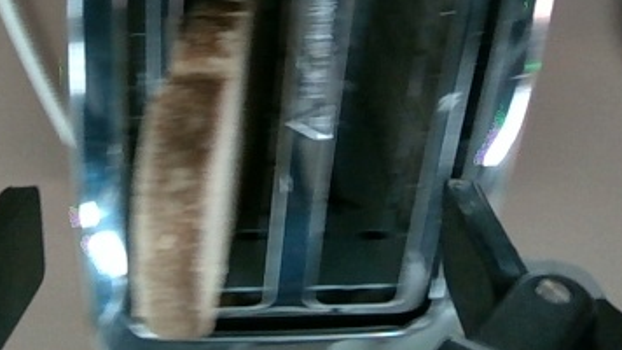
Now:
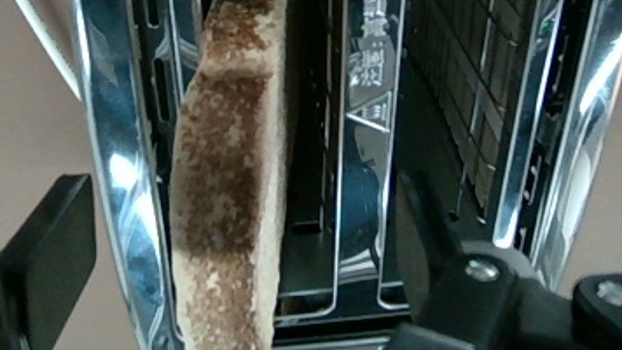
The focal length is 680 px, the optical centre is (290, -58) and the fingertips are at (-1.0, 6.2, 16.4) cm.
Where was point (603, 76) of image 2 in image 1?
[511, 110]
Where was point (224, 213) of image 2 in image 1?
[182, 184]
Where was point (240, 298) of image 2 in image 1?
[189, 259]
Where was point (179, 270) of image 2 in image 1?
[139, 232]
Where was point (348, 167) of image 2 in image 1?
[293, 175]
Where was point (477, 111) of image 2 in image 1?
[404, 134]
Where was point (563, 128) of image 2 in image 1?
[472, 153]
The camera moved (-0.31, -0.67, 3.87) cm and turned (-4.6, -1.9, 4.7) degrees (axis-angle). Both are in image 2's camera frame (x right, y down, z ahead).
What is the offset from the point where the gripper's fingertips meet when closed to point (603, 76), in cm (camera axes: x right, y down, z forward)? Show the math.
Match in image 1: (511, 110)
Lens distortion: small
Without the rotation = (511, 110) rotated by (4.6, 1.9, -4.7) degrees = (543, 35)
Shift in x = 543 − 603 = -60 px
Pixels from centre = 543 − 290 = 253 px
Depth = (focal length × move right − pixels from centre × move ahead) ÷ shift = (680 × (-0.31) − 253 × 3.87) ÷ (-60) = (-210.8 − 979.11) ÷ (-60) = -1189.91 ÷ (-60) = 19.8 cm
Right of the camera = (x − centre x) × depth ÷ focal length = (603 − 290) × 19.8 ÷ 680 = 9.1 cm
Down from the camera = (y − centre y) × depth ÷ focal length = (76 − (-58)) × 19.8 ÷ 680 = 3.9 cm
Offset = (right, down, depth) − fingertips = (9.1, 3.9, 19.8) − (-1.0, 6.2, 16.4) = (10.1, -2.3, 3.4) cm
If I closed now, would that point be between the fingertips? no
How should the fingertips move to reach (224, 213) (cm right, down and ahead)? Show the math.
Match in image 1: (182, 184)
Lens distortion: small
Without the rotation = (182, 184) rotated by (4.6, 1.9, -4.7) degrees = (225, 130)
Shift in y = 130 − 213 = -83 px
Pixels from centre = 130 − (-58) = 188 px
Depth = (focal length × move down − pixels from centre × move ahead) ÷ shift = (680 × (-0.67) − 188 × 3.87) ÷ (-83) = (-455.6 − 727.56) ÷ (-83) = -1183.16 ÷ (-83) = 14.3 cm
Right of the camera = (x − centre x) × depth ÷ focal length = (224 − 290) × 14.3 ÷ 680 = -1.4 cm
Down from the camera = (y − centre y) × depth ÷ focal length = (213 − (-58)) × 14.3 ÷ 680 = 5.7 cm
Offset = (right, down, depth) − fingertips = (-1.4, 5.7, 14.3) − (-1.0, 6.2, 16.4) = (-0.4, -0.5, -2.1) cm
If I closed now, would that point be between the fingertips? yes
